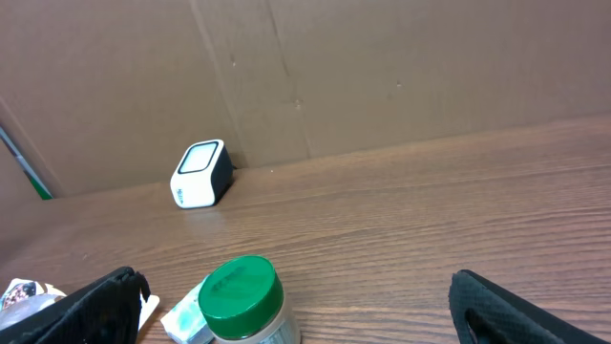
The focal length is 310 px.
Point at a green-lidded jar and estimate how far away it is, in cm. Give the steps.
Position in the image: (244, 307)
Edges: (208, 324), (284, 293)
Apparent size = √((284 - 208)² + (324 - 293)²) = 82 px
Real size ≈ 6.1 cm
Depth = focal length · real size / apparent size = 310 · 6.1 / 82 = 23.1 cm
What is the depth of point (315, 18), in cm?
53.8
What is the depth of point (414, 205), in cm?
42.4
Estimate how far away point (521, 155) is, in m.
0.47
